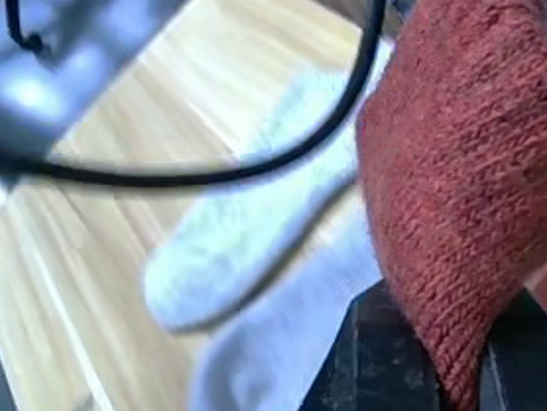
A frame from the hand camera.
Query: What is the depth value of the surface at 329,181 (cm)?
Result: 40.1 centimeters.
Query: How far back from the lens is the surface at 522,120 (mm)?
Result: 68 millimeters.
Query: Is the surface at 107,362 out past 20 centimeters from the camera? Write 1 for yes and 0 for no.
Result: 1
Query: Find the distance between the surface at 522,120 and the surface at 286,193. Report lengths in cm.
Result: 35.0 centimeters.
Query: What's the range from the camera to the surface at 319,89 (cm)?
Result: 45.3 centimeters.
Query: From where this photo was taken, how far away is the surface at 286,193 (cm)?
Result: 41.7 centimeters.
